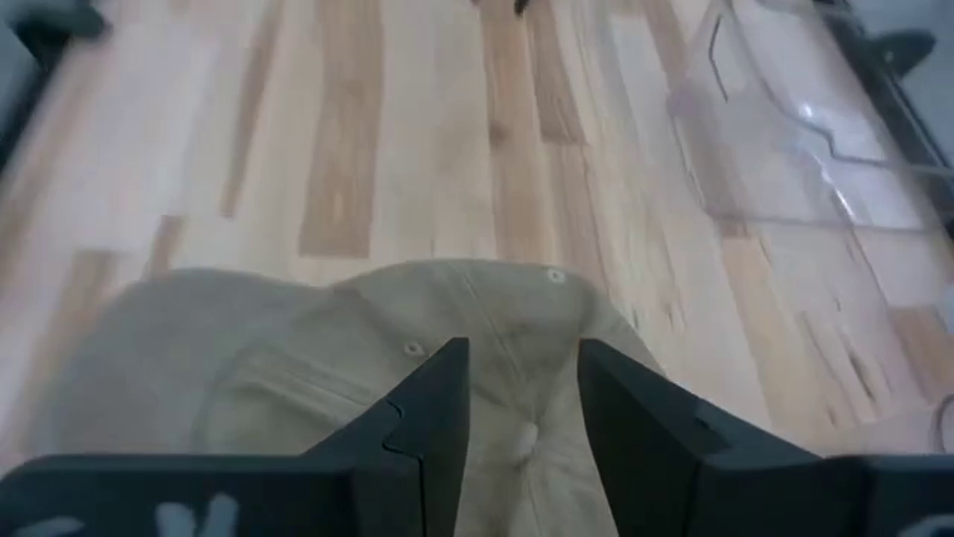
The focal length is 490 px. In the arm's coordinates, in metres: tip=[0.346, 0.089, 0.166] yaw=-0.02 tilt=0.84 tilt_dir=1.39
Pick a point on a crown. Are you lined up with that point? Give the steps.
Crown: at (492, 322)
Going straight down, the gripper lands at: (442, 451)
Error right in the image ~ 0.007 m
Error up in the image ~ 0.035 m
Image right, in the arm's axes = (cos(yaw), sin(yaw)) = (cos(-0.02), sin(-0.02)) = (1.000, -0.020)
Image up, in the arm's axes = (-sin(yaw), cos(yaw)) = (0.020, 1.000)
Move = error right * image right + error up * image up = 0.007 * (1.000, -0.020) + 0.035 * (0.020, 1.000) = (0.008, 0.035) m
Target = tip + move = (0.346, 0.089) + (0.008, 0.035) = (0.354, 0.124) m
Length of the move = sqrt(0.008**2 + 0.035**2) = 0.036 m
Lined up (within 0.02 m)? 0.036 >= 0.02, so no
